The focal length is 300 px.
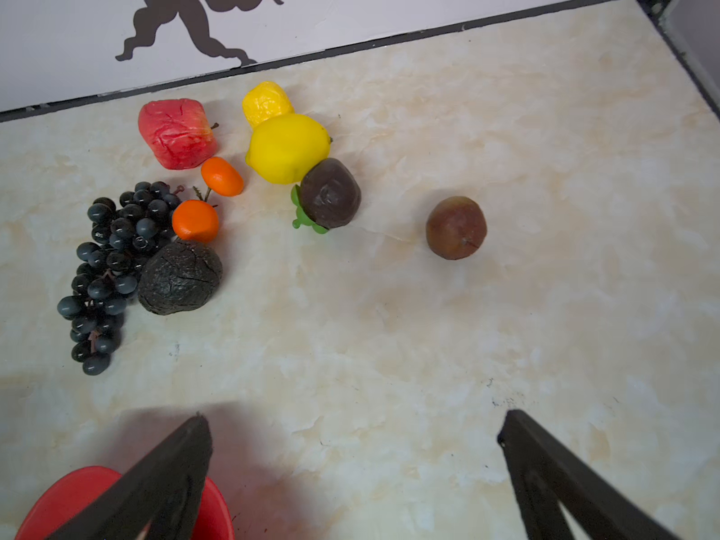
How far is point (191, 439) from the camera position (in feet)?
0.286

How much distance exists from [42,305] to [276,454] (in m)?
0.305

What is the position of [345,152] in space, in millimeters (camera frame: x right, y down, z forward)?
(-17, -126, 341)

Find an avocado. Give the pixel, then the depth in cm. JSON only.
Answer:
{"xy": [180, 276], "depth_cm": 25.6}

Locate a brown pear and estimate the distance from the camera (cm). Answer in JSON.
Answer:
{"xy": [456, 227], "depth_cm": 24.7}

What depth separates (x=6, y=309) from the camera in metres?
0.329

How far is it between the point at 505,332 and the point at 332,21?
42.4 cm

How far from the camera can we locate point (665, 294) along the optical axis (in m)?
0.252

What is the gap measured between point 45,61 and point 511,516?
734 millimetres

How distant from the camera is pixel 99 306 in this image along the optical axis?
293 mm

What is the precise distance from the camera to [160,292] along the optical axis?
10.11 inches

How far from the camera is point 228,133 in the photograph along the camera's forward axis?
375mm

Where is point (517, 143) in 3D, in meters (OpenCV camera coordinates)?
(0.166, -0.125, 0.317)

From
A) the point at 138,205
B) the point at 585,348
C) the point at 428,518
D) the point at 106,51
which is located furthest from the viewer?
the point at 106,51

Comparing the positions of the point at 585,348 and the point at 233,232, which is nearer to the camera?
the point at 585,348

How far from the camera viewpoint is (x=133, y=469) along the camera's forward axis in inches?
2.88

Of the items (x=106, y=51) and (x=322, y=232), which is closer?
(x=322, y=232)

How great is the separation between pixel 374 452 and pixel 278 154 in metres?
0.260

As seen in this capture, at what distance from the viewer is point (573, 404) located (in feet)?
0.773
